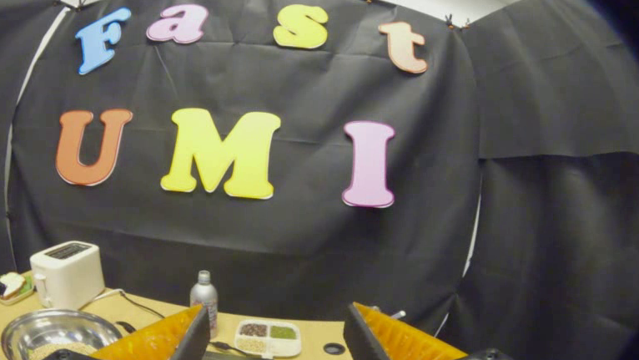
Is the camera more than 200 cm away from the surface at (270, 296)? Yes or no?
no
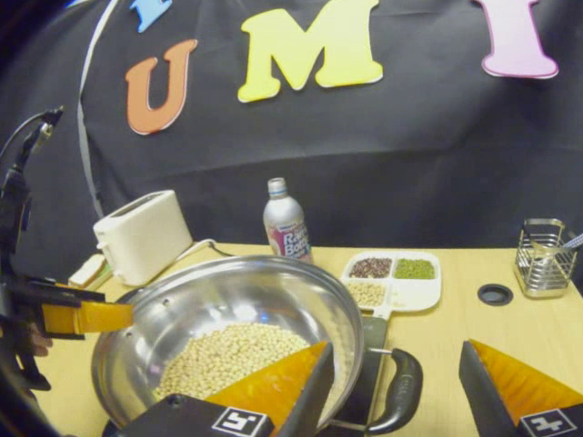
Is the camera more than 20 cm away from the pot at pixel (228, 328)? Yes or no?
yes
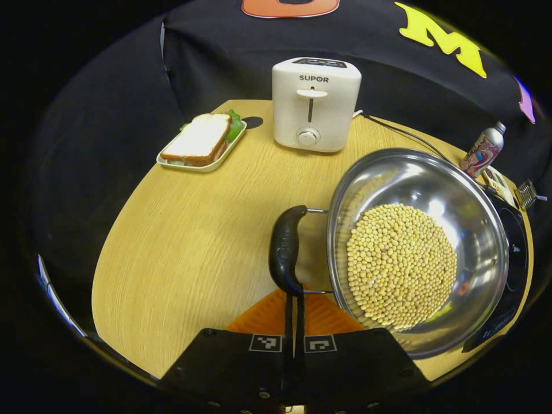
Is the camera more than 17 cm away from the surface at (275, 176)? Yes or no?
yes
